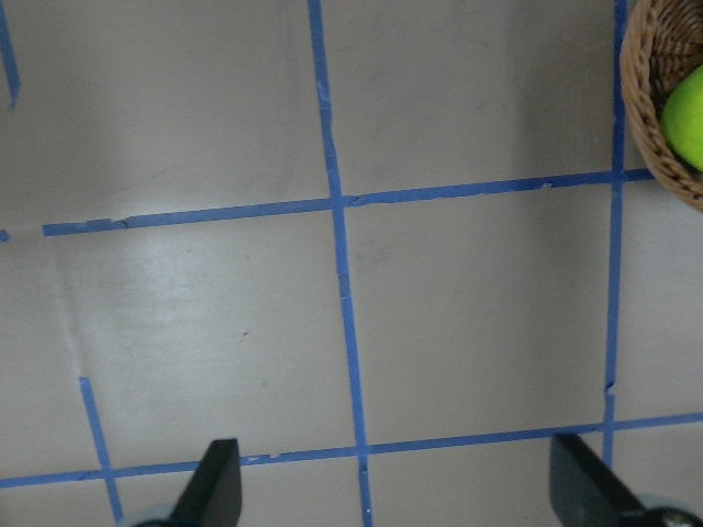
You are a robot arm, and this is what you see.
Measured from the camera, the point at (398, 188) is seventeen inches away.
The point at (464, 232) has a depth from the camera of seventeen inches.
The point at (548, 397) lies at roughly nineteen inches from the camera.
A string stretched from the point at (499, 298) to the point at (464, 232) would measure three inches.
